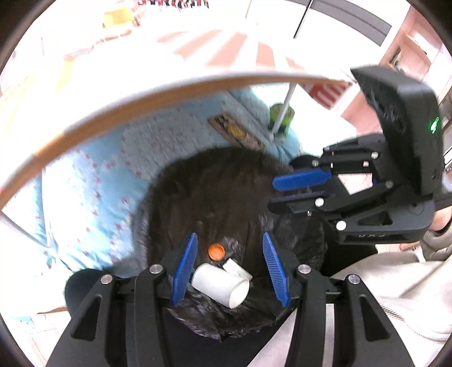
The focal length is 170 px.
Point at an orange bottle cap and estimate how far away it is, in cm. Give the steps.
Position in the image: (216, 252)
Edge pixels: (207, 252), (225, 252)
Apparent size = 225 - 207 = 18 px
True size ≈ 3.4 cm
Depth = focal length * true size / apparent size = 170 * 3.4 / 18 = 32.1 cm
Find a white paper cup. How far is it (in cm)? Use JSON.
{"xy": [220, 284], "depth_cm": 25.2}
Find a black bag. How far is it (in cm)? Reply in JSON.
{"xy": [215, 197], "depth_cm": 28.3}
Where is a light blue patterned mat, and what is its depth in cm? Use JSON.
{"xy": [98, 197], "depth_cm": 28.7}
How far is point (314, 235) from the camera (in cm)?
22.2
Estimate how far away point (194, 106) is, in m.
0.449
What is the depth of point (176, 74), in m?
0.101
